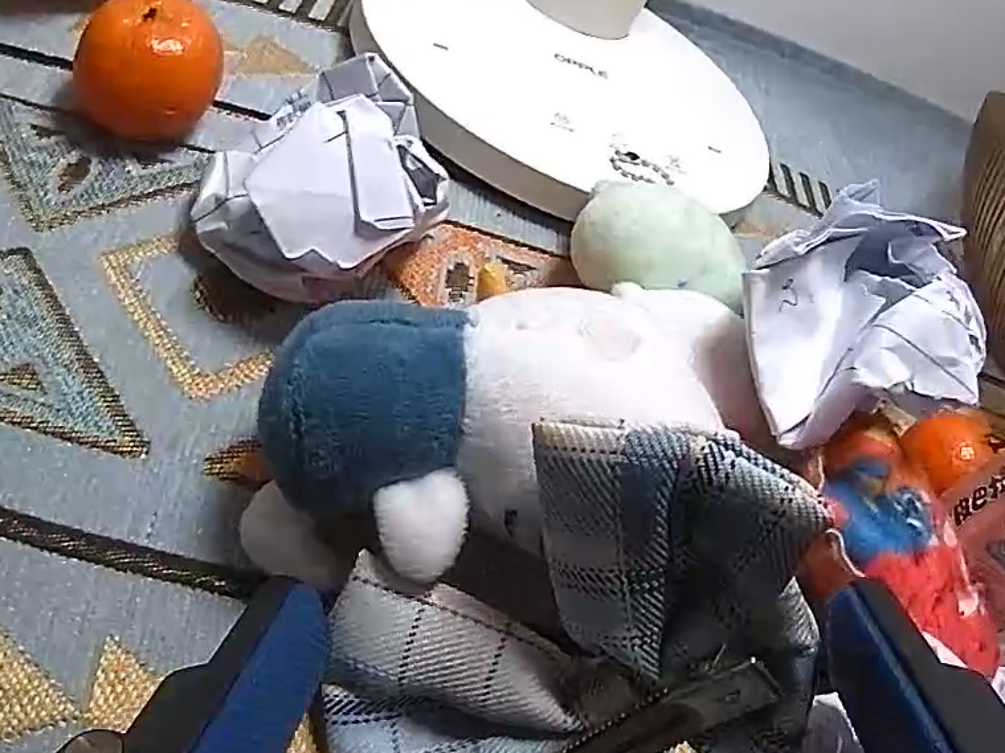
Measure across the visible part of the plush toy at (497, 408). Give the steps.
Actual size ≈ 3.8 cm
Opposite edges: (490, 298), (506, 539)
Apparent size = √((506 - 490)² + (539 - 298)²) = 242 px
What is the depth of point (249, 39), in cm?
22.0
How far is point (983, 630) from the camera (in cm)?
16.4
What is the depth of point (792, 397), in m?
0.162
